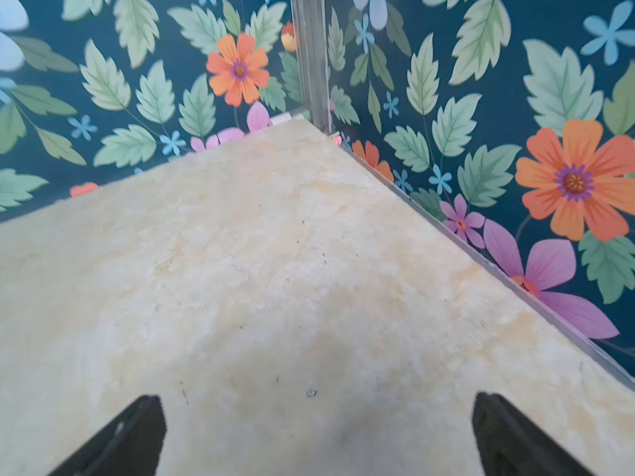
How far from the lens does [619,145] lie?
0.699 feet

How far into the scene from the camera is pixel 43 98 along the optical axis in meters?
0.345

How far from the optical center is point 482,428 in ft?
0.315

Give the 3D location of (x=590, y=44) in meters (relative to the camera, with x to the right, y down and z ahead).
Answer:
(0.169, -0.113, 0.203)

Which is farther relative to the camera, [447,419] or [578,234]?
[578,234]

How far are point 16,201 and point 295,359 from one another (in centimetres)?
39.8

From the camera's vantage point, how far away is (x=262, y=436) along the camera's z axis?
0.683ft

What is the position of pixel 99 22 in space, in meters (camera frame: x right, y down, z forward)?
(-0.232, -0.214, 0.335)

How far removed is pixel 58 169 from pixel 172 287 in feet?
0.786

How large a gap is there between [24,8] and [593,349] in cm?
55.8

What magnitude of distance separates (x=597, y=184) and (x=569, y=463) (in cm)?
23.3

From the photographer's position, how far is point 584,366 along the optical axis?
0.228 metres

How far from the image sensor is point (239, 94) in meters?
0.449

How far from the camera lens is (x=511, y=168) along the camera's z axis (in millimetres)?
283

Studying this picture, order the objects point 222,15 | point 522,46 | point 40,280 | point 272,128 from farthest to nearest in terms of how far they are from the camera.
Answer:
point 272,128 → point 222,15 → point 40,280 → point 522,46

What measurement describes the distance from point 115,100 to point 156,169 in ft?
0.309

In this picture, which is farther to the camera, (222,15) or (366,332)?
(222,15)

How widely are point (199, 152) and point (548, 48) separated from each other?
1.336 feet

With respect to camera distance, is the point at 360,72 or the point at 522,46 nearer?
the point at 522,46

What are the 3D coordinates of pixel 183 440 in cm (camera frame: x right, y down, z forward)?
(-8.5, 11.9, 21.0)

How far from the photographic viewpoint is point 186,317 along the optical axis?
0.272 m

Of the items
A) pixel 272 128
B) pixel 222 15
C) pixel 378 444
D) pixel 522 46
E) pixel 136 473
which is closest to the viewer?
pixel 136 473

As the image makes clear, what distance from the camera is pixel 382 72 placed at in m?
0.365
